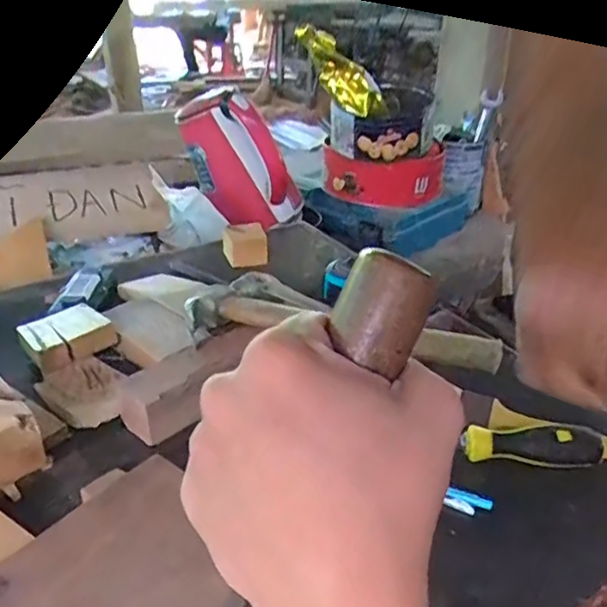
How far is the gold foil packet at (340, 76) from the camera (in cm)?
92.3
